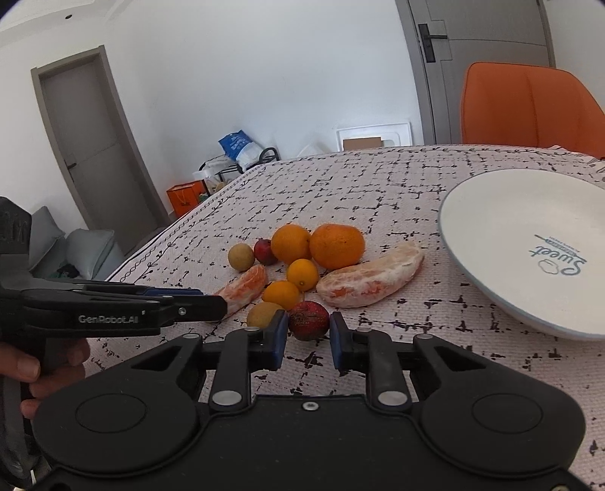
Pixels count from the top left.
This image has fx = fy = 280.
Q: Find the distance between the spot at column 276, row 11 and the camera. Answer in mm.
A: 1287
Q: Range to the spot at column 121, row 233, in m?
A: 2.237
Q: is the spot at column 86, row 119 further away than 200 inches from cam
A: No
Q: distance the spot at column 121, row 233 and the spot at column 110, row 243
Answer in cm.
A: 117.8
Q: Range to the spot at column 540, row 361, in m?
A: 0.110
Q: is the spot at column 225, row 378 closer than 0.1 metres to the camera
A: Yes
